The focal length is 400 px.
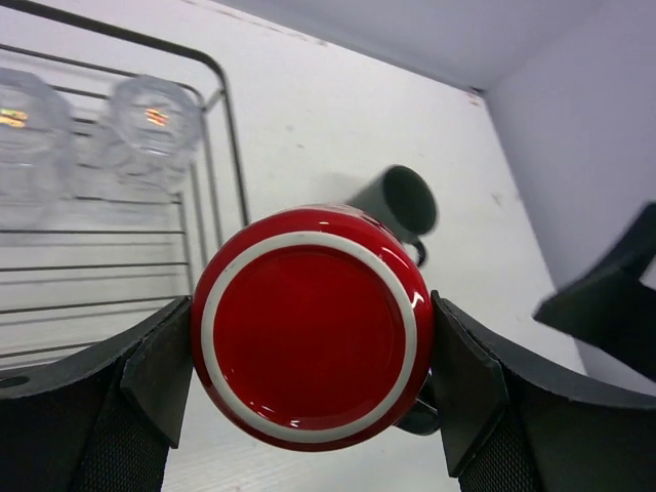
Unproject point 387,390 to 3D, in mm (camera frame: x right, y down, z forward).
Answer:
(16, 41, 117)

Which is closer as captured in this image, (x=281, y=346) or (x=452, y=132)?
(x=281, y=346)

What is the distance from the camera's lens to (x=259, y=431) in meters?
0.12

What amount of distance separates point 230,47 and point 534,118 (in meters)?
0.67

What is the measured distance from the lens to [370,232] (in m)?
0.12

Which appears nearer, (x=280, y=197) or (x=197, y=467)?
(x=197, y=467)

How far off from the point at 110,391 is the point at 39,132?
0.791ft

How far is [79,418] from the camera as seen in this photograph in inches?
2.51

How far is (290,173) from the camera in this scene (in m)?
0.49

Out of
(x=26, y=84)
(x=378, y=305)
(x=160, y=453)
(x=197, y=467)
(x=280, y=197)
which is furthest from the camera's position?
(x=280, y=197)

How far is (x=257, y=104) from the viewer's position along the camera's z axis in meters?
0.50

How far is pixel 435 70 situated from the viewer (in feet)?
2.68

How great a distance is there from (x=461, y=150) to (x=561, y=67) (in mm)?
301

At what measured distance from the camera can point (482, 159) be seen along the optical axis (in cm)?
78.9

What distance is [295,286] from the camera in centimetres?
11.5

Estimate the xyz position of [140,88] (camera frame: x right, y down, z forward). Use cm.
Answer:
(-14.1, -11.7, 28.8)

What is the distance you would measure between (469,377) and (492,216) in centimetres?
70.6
